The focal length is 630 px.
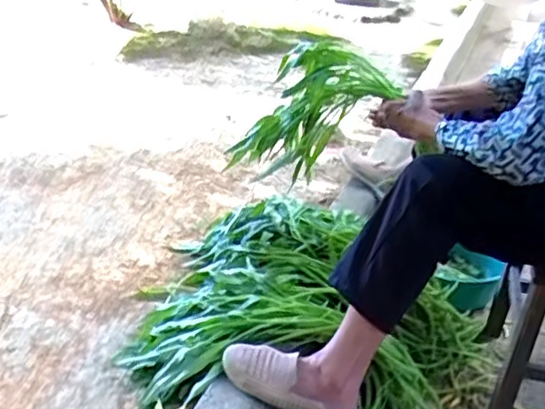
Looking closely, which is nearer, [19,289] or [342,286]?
[342,286]

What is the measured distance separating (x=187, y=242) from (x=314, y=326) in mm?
508

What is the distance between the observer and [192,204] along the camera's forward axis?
5.676 ft

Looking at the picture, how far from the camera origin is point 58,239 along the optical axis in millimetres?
1546

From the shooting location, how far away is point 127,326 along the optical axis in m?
1.229

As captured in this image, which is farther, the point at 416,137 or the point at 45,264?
the point at 45,264

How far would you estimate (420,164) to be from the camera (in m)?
0.942

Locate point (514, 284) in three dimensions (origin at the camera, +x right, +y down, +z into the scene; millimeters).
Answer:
(506, 166, 1329)

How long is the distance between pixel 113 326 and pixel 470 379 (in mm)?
711

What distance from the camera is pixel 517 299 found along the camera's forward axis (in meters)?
1.369

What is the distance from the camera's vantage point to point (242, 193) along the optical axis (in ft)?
6.000

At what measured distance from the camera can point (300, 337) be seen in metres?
1.106

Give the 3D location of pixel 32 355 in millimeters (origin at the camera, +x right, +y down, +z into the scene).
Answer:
(-441, 277, 1162)

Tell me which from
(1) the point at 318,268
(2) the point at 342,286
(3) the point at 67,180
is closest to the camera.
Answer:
(2) the point at 342,286

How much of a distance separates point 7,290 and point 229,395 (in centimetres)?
61.5

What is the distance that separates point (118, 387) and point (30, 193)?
0.820 metres

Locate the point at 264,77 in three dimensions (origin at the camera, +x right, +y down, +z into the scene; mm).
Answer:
(-35, -562, 2797)

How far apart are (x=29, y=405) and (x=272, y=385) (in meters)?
0.412

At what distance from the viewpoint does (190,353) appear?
1.072 m

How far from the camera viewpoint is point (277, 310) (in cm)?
111.6

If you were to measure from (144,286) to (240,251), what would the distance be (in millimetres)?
233

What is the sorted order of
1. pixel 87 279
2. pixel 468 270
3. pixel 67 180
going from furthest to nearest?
pixel 67 180 > pixel 468 270 > pixel 87 279
